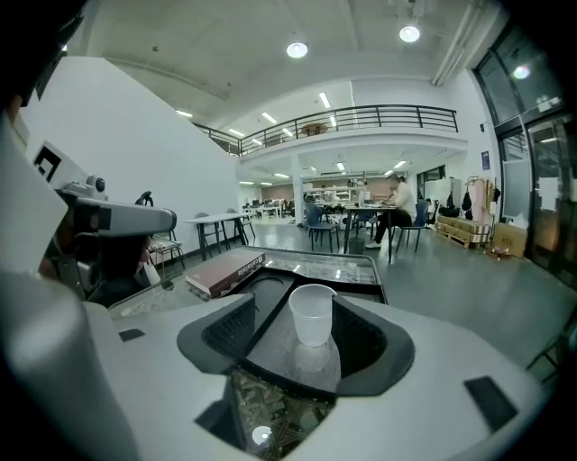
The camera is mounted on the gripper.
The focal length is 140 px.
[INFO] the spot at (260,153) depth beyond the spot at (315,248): 1.95 m
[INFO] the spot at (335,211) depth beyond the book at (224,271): 3.64 m
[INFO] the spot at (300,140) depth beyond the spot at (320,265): 3.20 m
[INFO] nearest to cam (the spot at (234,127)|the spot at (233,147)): The spot at (233,147)
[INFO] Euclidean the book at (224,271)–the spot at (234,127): 8.47 m
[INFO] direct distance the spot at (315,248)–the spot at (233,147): 5.31 m
